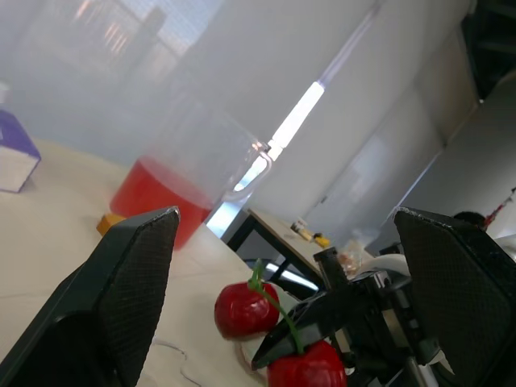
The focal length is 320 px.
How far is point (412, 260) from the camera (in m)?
0.093
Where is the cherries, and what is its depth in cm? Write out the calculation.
Location: (247, 308)
Edge pixels: (214, 316), (269, 303)
Apparent size = sqrt((269 - 214)^2 + (316 - 303)^2) = 57 px
Actual size ≈ 2.4 cm
Depth = focal length * actual size / apparent size = 320 * 2.4 / 57 = 13.5 cm
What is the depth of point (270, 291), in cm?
13.8
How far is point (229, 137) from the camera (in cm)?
56.4
